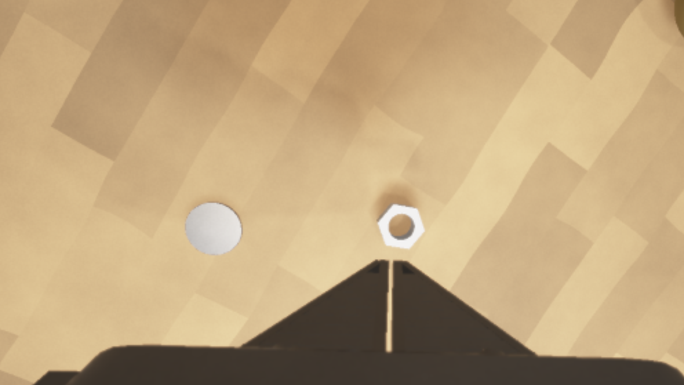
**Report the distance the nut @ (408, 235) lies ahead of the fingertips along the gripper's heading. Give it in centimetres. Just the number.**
4.9

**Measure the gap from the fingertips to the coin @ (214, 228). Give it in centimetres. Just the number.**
9.2

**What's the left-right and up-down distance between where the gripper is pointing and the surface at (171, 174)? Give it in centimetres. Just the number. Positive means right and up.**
[-9.9, 1.7]

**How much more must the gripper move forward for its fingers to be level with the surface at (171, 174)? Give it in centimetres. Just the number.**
5.0

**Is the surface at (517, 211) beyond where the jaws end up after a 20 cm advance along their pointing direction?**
No.

